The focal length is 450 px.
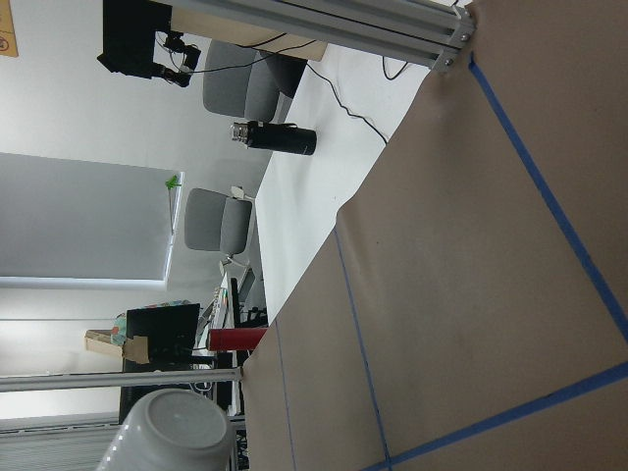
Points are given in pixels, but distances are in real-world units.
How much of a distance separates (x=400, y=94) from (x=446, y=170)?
0.36 metres

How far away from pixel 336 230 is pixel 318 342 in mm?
228

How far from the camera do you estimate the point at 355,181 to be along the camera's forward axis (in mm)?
1007

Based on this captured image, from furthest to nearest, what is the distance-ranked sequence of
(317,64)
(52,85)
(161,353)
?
(52,85)
(161,353)
(317,64)

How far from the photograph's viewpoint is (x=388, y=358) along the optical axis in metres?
0.64

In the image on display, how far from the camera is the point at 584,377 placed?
36.6cm

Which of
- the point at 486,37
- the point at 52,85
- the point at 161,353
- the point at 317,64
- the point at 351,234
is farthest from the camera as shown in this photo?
the point at 52,85

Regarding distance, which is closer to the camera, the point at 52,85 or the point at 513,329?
the point at 513,329

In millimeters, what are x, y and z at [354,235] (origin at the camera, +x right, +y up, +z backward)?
(66, -3, -756)

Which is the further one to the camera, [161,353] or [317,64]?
[161,353]

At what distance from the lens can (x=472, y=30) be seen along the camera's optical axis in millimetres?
503

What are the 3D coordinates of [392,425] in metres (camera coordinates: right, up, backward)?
(0.107, -0.263, -0.624)

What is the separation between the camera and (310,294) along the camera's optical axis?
937 millimetres

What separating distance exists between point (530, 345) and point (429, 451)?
0.696ft

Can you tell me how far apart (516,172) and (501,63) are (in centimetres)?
11.9

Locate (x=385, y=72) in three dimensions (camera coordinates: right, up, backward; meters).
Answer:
(0.141, 0.326, -0.913)

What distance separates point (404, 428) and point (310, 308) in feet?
1.23

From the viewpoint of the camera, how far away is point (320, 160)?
1.21 metres

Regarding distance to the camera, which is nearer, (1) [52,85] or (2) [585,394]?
(2) [585,394]

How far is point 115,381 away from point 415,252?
1.04 m

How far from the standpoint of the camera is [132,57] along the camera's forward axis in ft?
3.78

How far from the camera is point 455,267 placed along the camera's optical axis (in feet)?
1.71

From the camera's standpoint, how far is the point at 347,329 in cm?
76.9
